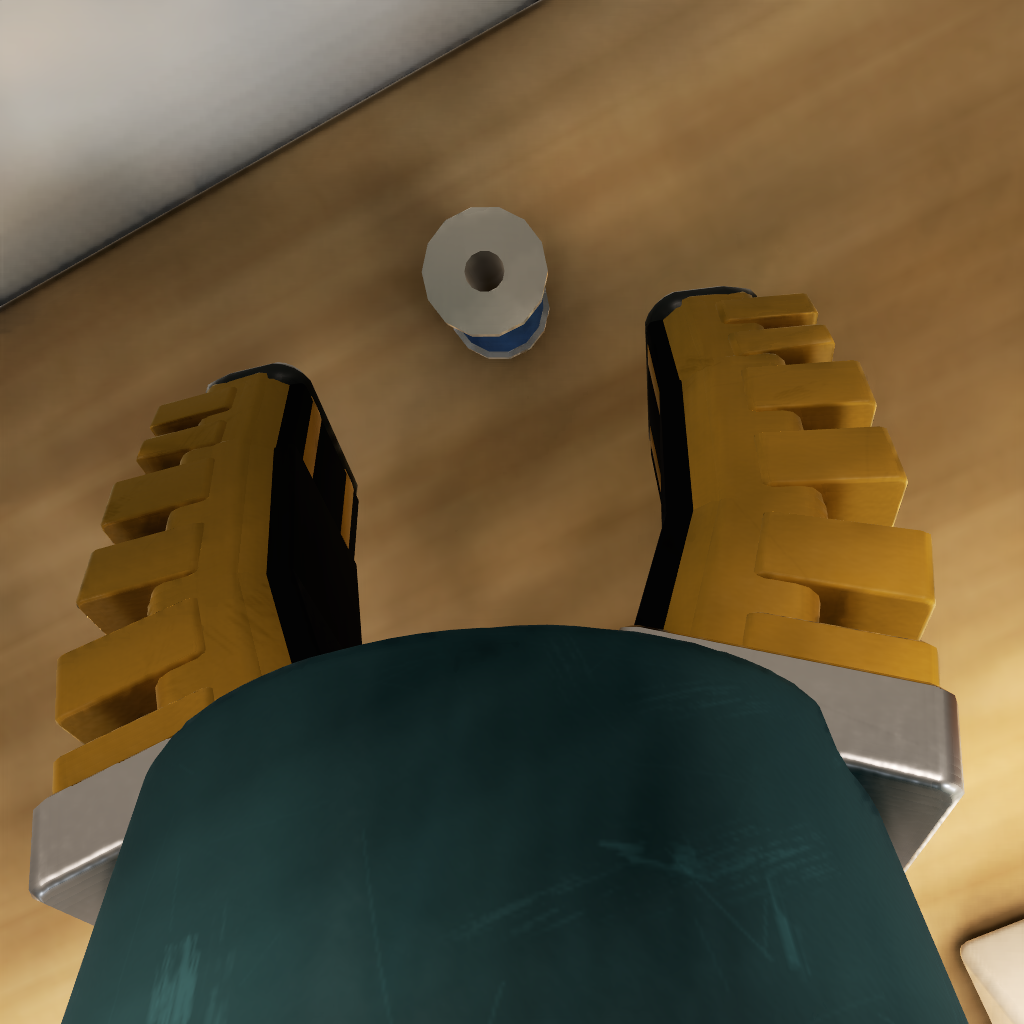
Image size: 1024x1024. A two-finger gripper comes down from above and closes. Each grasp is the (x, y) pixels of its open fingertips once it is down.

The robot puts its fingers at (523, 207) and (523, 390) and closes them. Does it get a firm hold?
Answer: Yes

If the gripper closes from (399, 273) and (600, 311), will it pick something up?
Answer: Yes

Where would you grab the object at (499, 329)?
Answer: [[410, 338], [585, 263]]

